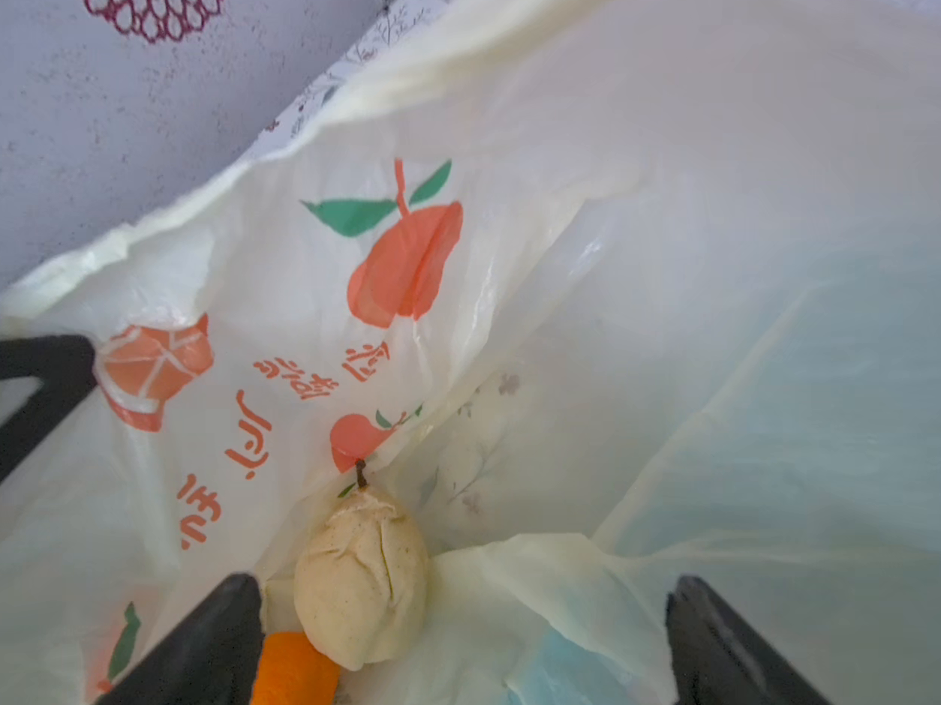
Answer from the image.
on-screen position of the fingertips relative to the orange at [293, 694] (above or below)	above
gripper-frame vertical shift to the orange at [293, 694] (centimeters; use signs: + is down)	18.6
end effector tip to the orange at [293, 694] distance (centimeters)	22.3
